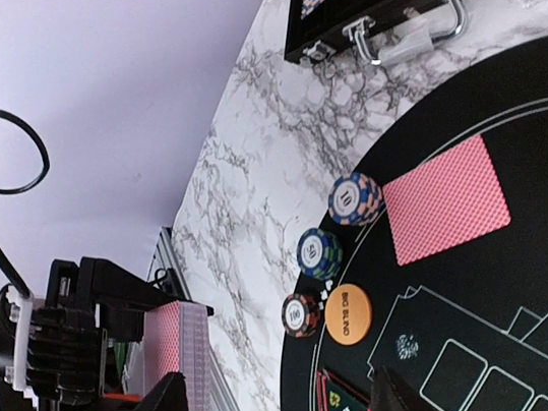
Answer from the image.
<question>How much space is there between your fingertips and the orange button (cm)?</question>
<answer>18.4</answer>
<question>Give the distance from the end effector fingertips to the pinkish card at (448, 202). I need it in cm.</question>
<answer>17.6</answer>
